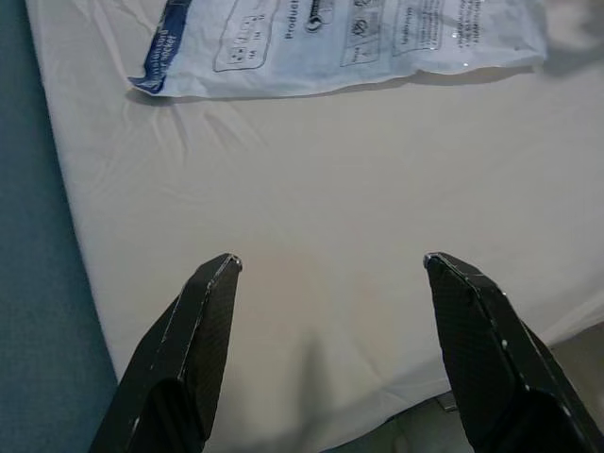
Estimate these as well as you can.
Q: Looking at this photo, is point (x=473, y=73) or point (x=167, y=166) farther from where the picture was taken? Answer in a sentence.
A: Comparing point (x=473, y=73) with point (x=167, y=166), the object at greater depth is point (x=167, y=166).
Q: Would you say point (x=531, y=266) is behind point (x=437, y=70), depth-wise, from the camera's view?
A: no
Q: I'm trying to tell which is farther from the camera, point (x=268, y=211) or point (x=499, y=217). Answer in a sentence.
A: Looking at point (x=268, y=211) and point (x=499, y=217), the one further back is point (x=268, y=211).
Q: If you stretched a string from point (x=499, y=217) straight to point (x=167, y=166), how long would it be, in cm? Tell me briefly.
A: Straight-line distance, point (x=499, y=217) to point (x=167, y=166): 24.4 centimeters.
Q: how far away is point (x=73, y=48) from the camera in this shot
Measure in cm. Answer in a sentence.
A: Relative to the camera, point (x=73, y=48) sits at a depth of 42.5 centimeters.
Q: Length of the straight line joining point (x=268, y=211) and point (x=73, y=48), in cm? Answer in a sentence.
A: The estimated distance from point (x=73, y=48) to point (x=268, y=211) is 33.7 centimeters.
